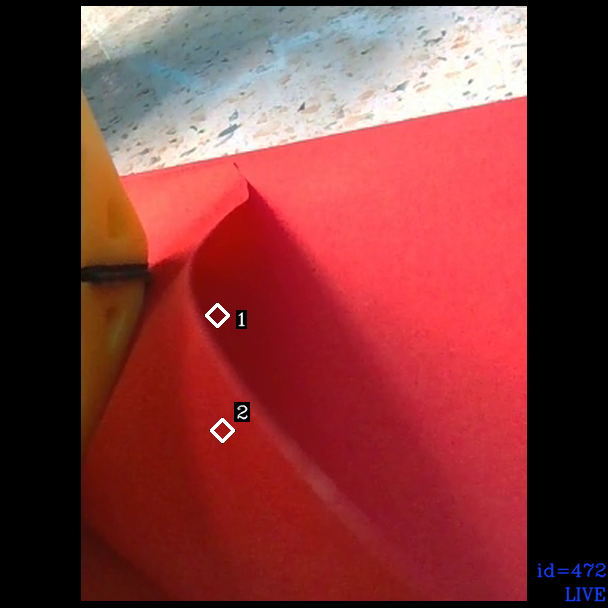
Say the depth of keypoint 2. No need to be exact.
7 cm
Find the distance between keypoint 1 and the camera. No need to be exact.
8 cm
